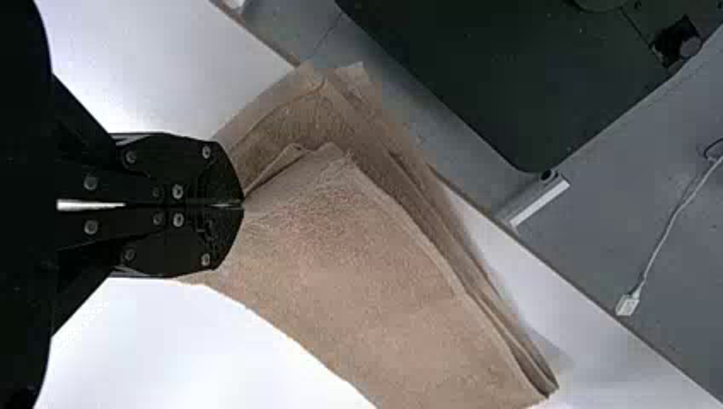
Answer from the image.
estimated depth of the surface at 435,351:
366 millimeters
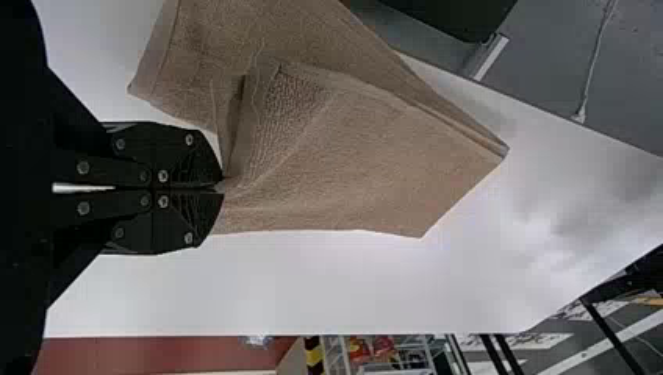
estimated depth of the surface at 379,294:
655 millimeters
